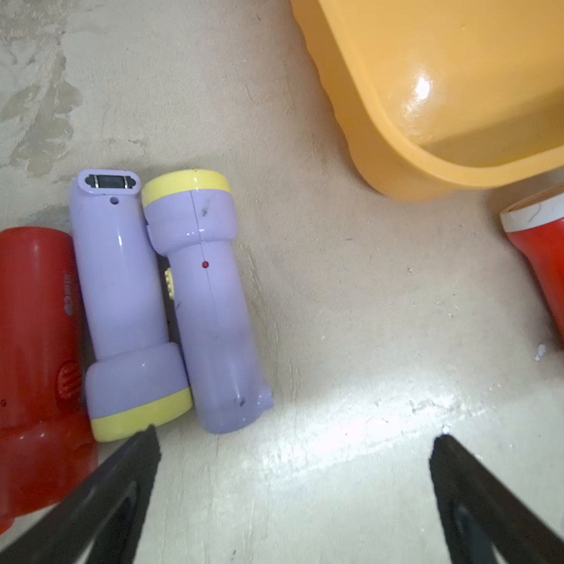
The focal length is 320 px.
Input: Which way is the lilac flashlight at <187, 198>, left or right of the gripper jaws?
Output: left
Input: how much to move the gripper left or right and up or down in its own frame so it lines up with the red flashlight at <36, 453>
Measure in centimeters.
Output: 11 cm to the left, 4 cm down
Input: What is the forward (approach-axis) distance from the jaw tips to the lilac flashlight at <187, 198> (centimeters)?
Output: approx. 8 cm
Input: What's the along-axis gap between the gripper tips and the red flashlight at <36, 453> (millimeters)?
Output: approx. 28 mm
